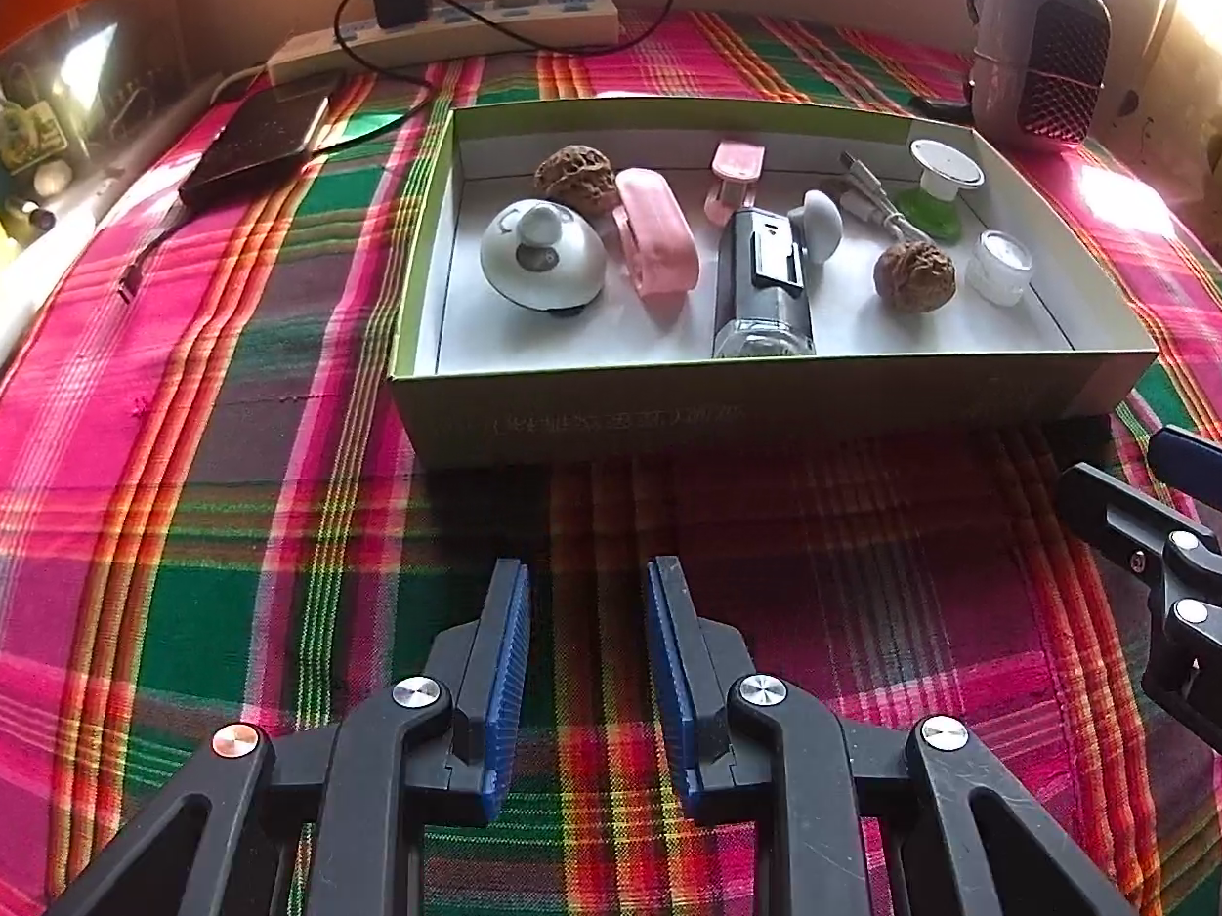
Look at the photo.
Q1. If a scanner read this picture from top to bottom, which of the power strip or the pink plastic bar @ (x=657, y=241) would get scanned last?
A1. The pink plastic bar

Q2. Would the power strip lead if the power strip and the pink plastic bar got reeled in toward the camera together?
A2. No

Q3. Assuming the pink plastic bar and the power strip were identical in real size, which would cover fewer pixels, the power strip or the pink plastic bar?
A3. The power strip

